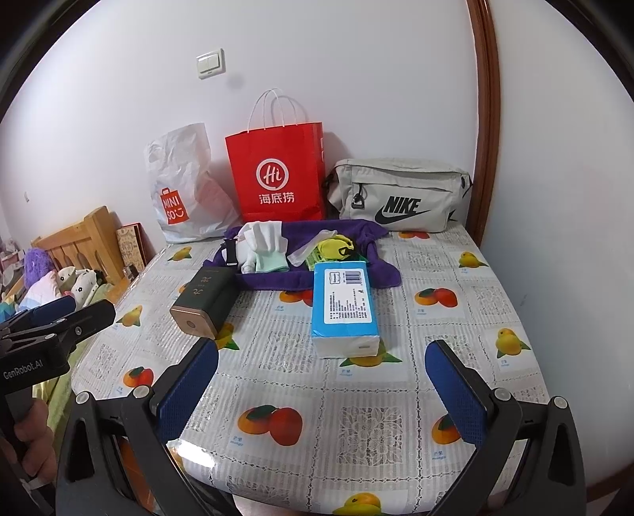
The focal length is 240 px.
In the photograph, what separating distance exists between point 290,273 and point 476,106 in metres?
0.72

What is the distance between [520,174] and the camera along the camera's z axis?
445mm

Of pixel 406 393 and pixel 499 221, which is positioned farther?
pixel 499 221

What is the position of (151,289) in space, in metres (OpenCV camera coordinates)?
(-0.416, 0.048, 0.487)

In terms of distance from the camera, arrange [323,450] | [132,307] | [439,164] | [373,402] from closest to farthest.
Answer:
[323,450], [373,402], [132,307], [439,164]

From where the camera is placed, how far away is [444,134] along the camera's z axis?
0.58 metres

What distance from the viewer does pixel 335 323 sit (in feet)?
1.04

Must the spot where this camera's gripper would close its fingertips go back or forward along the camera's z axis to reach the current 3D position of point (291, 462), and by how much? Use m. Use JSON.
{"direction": "forward", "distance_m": 0.090}

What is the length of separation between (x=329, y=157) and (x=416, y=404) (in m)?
0.64

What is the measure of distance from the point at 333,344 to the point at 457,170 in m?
0.54

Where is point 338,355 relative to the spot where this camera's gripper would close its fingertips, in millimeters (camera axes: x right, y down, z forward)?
(21, 84, 203)

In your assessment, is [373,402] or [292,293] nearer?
[373,402]

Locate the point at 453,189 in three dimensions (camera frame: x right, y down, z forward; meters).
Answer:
(0.342, -0.212, 0.549)

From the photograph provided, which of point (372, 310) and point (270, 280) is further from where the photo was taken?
point (270, 280)

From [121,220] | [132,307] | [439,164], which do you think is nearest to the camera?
[132,307]

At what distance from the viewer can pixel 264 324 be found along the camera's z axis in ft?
1.31

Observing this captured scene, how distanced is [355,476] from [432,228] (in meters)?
0.58

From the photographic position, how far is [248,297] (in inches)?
17.94

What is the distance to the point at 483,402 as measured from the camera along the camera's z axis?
61 millimetres

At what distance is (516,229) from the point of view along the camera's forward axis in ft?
1.64

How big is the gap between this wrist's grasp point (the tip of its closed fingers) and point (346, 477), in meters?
0.21

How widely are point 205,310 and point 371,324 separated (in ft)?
0.82

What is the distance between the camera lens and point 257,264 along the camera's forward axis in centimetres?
49.0

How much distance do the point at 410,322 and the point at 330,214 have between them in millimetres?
423

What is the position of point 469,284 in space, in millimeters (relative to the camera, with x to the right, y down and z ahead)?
(301, 29, 434)

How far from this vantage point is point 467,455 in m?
0.20

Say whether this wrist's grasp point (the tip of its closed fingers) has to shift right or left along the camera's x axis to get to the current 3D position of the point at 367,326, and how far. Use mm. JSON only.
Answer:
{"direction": "right", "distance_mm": 58}
